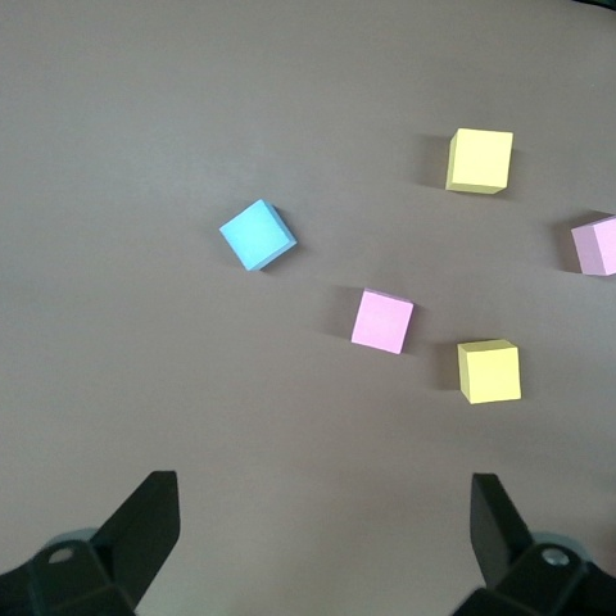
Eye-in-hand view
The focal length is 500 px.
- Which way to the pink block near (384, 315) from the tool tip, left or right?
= right
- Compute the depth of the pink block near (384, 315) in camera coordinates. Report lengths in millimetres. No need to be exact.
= 584
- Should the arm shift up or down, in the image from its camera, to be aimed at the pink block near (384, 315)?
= up
